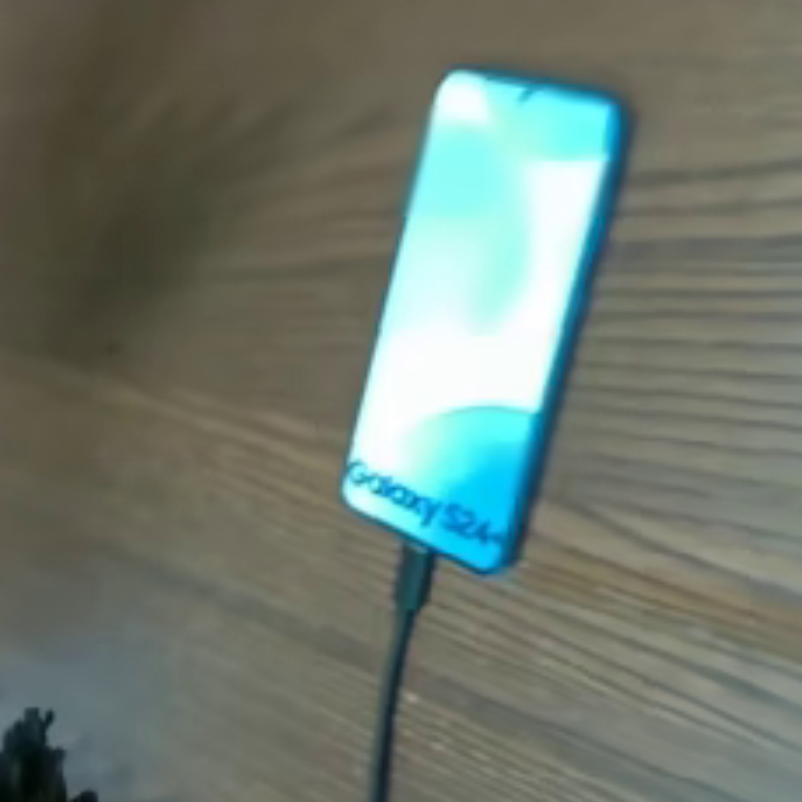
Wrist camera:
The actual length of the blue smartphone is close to 15.7cm.
